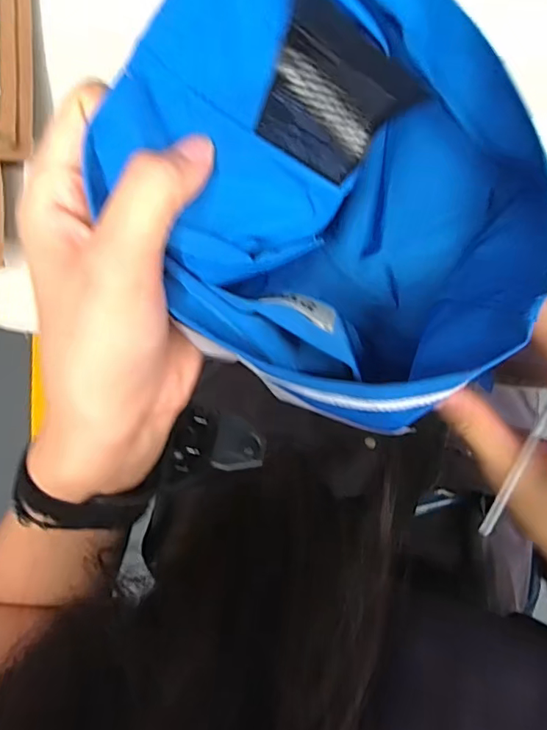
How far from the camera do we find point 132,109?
16.7 centimetres

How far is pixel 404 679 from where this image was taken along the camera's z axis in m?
0.217

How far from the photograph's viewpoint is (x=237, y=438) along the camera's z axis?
263mm

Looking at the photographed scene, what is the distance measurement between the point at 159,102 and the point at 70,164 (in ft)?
0.119

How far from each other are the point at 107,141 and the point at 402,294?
0.524 feet

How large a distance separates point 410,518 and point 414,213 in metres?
0.226

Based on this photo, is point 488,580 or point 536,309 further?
point 488,580

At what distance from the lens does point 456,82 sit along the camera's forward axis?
179 millimetres

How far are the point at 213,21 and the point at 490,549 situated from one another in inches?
15.78

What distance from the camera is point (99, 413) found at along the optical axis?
0.599ft

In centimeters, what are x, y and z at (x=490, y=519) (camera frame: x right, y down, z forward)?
(10.0, 7.0, 23.2)

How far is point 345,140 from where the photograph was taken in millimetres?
154

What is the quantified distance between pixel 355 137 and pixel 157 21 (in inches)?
2.93

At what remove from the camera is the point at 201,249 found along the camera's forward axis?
0.179m

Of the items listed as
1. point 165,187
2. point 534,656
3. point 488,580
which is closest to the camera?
point 165,187

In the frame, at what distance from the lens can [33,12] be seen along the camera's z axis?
26.5 centimetres

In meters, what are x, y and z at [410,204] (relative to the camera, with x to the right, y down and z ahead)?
(0.066, -0.078, 0.240)

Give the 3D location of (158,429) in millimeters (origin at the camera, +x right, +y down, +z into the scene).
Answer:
(-45, 25, 213)

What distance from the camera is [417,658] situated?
0.227 metres

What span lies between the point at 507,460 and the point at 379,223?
12.4 cm

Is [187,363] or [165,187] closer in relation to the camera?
[165,187]

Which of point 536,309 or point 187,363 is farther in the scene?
point 187,363

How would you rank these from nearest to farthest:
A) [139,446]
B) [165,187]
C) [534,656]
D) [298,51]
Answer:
[298,51] → [165,187] → [139,446] → [534,656]
